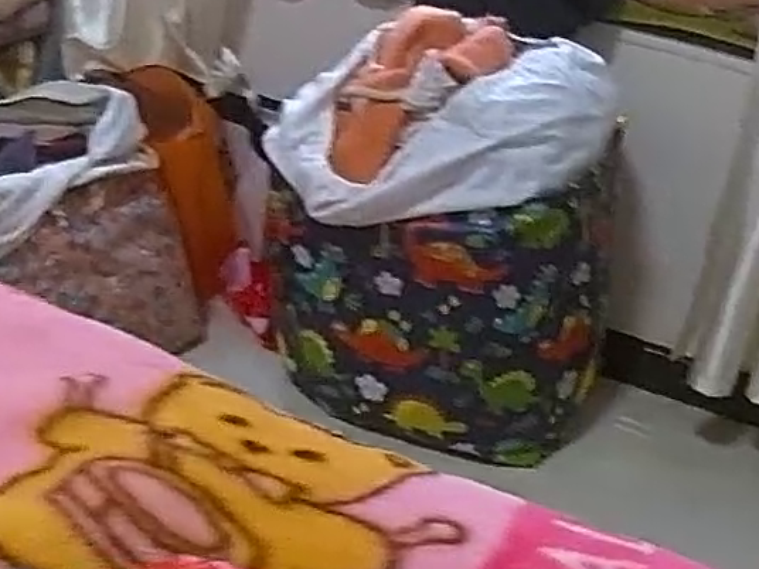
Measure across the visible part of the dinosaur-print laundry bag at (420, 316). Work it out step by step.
Physical span ≈ 52.0 cm
Edges: (275, 330), (606, 299)
Apparent span = sqrt((606 - 275)^2 + (330 - 299)^2) = 332 px
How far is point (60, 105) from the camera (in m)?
1.28
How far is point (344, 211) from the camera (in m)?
1.10
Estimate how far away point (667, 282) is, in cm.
151.1
